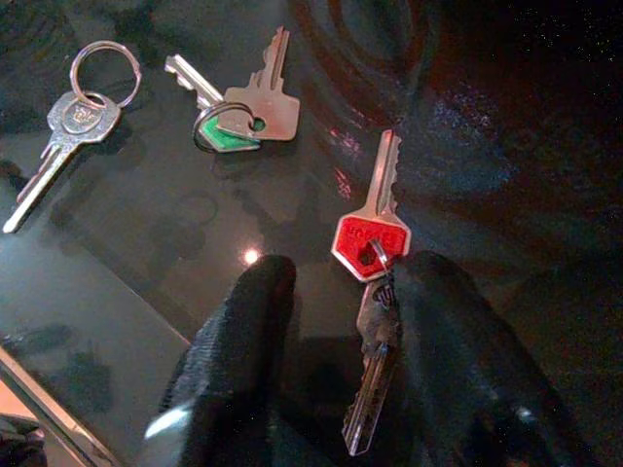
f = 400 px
1. nearer the camera? the point at <23, 195> or the point at <376, 444>
The point at <376, 444>
2. Depth of the point at <373, 225> from the viewer in centimeters?
11.3cm
3. How far away does the point at <11, 76> sit from the point where this was shot in centimeters?
14.8cm
4. Between the point at <336, 241> and the point at <23, 195>, what's the distance in centimeters?
10.0cm
5. If you stretched a string from the point at <376, 444> straight to the point at <309, 389>, how long would it be in centimeters?
2.2cm
6. Checking: how far is the point at <309, 389> from my camera right now in centimeters?
10.6cm
7. what depth is the point at <336, 241> at
Report lengths in centimeters.
11.3cm
